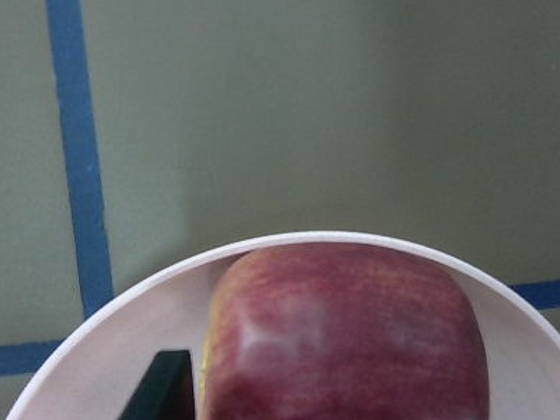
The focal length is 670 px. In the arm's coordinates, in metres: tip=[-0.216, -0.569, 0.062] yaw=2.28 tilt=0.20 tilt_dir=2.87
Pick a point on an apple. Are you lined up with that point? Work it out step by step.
Apple: pixel (344, 386)
Where the gripper would land: (393, 367)
Gap right in the image: about -0.013 m
Gap up in the image: about -0.002 m
Image right, in the arm's axes = (cos(yaw), sin(yaw)) = (cos(2.28), sin(2.28)) = (-0.651, 0.759)
Image up, in the arm's axes = (-sin(yaw), cos(yaw)) = (-0.759, -0.651)
Move = gap right * image right + gap up * image up = -0.013 * (-0.651, 0.759) + (-0.002) * (-0.759, -0.651) = (0.010, -0.009) m
New position = tip + move = (-0.216, -0.569) + (0.010, -0.009) = (-0.206, -0.578) m
Distance to move = sqrt(0.010^2 + (-0.009)^2) = 0.013 m
Lined up (within 0.02 m)? 0.013 < 0.02, so yes
